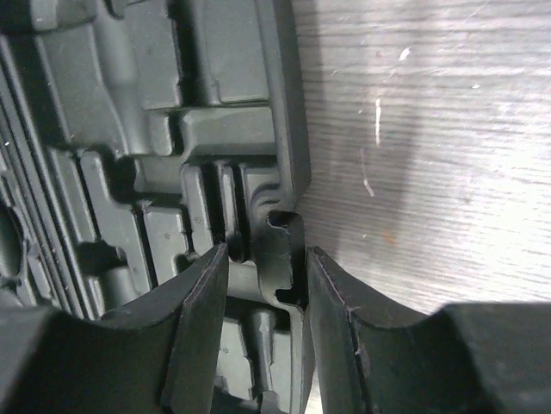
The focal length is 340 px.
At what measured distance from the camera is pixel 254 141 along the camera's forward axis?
0.454 ft

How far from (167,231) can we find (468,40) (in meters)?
0.141

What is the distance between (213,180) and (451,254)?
0.103m

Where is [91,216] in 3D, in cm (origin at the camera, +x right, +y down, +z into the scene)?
(-9.6, 0.3, 18.1)

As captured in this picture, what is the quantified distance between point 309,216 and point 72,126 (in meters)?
0.132

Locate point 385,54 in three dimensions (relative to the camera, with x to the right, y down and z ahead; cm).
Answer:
(4.1, -5.6, 12.1)

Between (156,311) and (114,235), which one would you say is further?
(114,235)

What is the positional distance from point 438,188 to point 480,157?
0.018 m

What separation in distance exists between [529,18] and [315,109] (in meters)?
0.073

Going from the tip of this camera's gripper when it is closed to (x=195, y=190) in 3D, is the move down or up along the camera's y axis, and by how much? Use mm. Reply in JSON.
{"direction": "up", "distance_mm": 27}

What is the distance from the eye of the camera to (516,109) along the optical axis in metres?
0.111

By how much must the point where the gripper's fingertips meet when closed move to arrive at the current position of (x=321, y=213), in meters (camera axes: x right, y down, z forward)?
(0.025, -0.017, 0.004)

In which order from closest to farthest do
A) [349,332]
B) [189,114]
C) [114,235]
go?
[349,332] < [189,114] < [114,235]

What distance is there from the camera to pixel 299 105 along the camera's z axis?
0.127 metres

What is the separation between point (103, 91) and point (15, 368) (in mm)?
158

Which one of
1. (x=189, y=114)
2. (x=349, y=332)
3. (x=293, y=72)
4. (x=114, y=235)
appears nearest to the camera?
(x=349, y=332)

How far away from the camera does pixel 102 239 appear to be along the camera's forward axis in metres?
0.189

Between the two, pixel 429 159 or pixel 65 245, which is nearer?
pixel 429 159

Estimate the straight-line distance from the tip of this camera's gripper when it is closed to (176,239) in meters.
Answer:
0.044

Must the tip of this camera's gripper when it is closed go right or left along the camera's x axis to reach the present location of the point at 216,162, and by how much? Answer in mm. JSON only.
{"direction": "left", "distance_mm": 21}

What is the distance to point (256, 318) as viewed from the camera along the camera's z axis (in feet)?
0.506

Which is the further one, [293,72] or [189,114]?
[189,114]

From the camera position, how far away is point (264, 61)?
11.5 centimetres

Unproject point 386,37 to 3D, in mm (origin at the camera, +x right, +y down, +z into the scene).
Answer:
(41, -62, 119)

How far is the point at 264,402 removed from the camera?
17.5 cm

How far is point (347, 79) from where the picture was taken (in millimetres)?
129

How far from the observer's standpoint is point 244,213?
0.464 ft
